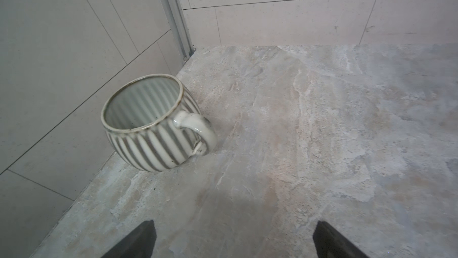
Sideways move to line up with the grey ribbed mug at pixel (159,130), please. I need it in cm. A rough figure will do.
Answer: 7 centimeters to the left
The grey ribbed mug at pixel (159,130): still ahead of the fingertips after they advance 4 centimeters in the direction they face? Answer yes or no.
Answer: yes
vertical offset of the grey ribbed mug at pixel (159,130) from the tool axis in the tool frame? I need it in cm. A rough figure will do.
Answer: 2 centimeters up
